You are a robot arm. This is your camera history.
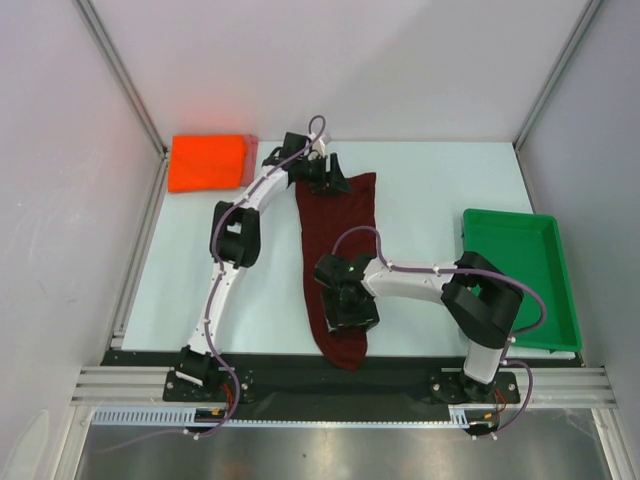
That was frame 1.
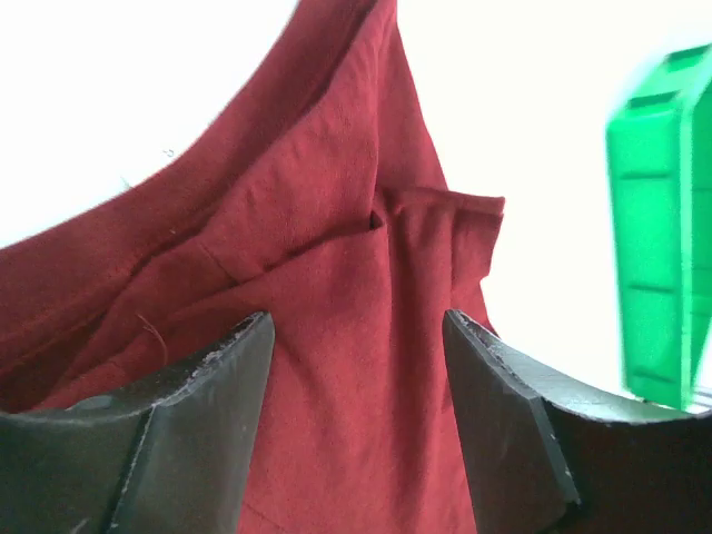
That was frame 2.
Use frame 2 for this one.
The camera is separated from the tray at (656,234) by 39.5 centimetres.
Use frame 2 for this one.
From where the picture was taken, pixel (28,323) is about 10.4 centimetres away.
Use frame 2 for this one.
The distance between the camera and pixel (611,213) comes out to 41.9 centimetres.
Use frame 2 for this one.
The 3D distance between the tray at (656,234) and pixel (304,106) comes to 38.2 centimetres.
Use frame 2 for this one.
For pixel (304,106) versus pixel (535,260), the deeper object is pixel (535,260).
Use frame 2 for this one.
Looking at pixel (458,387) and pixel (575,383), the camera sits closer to pixel (575,383).
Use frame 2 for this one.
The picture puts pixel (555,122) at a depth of 31.6 centimetres.
